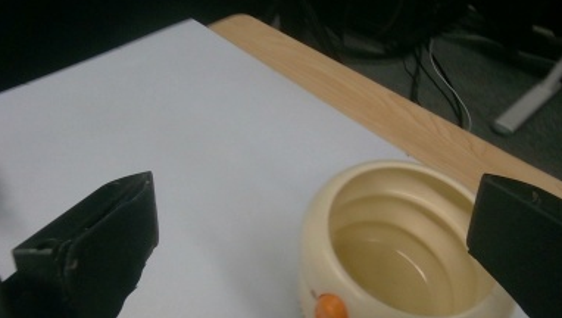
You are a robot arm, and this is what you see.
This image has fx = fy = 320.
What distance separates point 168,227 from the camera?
26.7 cm.
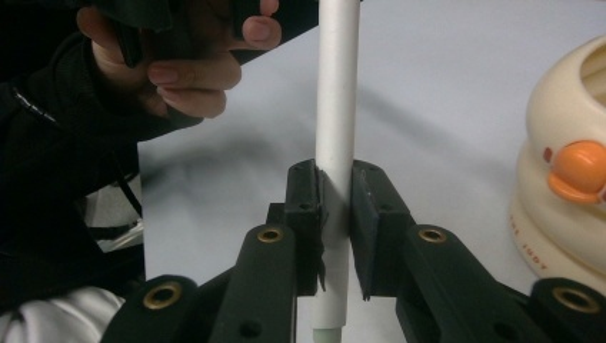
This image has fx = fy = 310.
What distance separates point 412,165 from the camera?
24.2 cm.
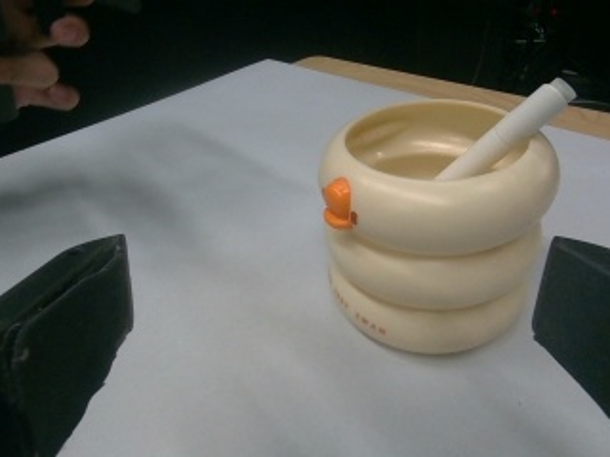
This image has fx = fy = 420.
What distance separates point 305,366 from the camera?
21.5 cm.
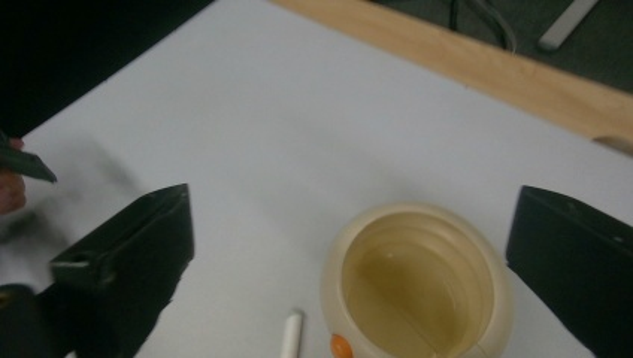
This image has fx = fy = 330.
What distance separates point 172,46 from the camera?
46.9 cm.
